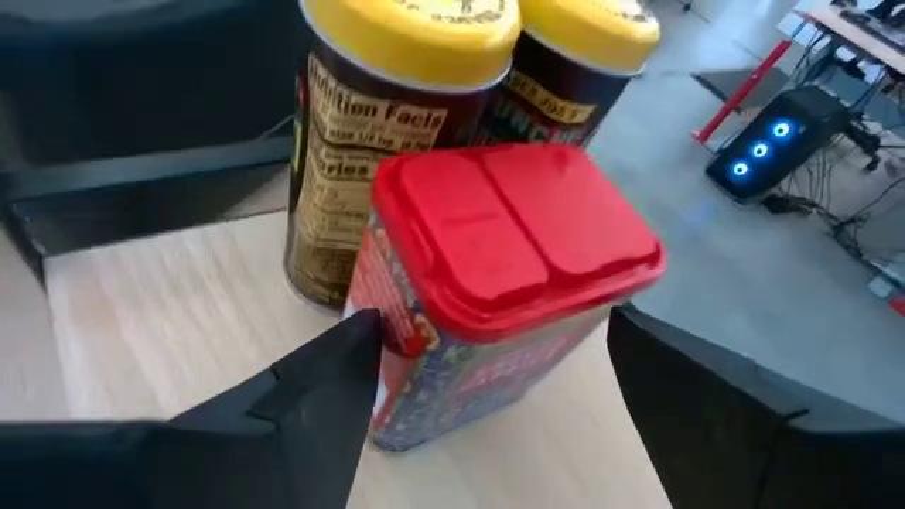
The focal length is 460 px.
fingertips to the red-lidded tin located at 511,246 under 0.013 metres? No
